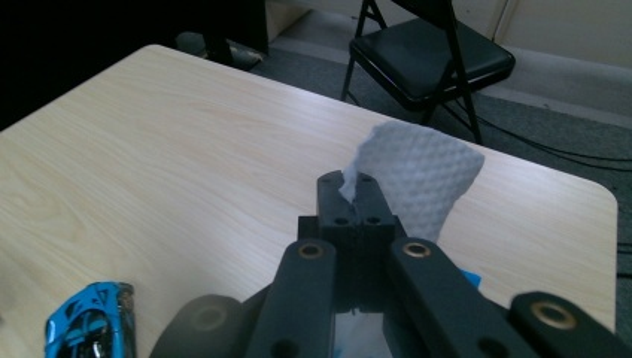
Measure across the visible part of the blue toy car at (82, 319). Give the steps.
Real span ≈ 7.2 cm
Endpoints: (48, 319), (133, 319)
Span in pixels = 133 - 48 = 85 px
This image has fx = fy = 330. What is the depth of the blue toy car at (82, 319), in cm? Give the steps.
Distance = focal length × real span / span in pixels = 330 × 7.2 / 85 = 28.0 cm
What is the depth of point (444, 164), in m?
0.132
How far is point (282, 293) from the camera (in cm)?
6.0
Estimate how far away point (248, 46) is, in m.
1.429
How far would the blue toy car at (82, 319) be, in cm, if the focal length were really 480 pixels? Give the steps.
Distance = focal length × real span / span in pixels = 480 × 7.2 / 85 = 40.7 cm
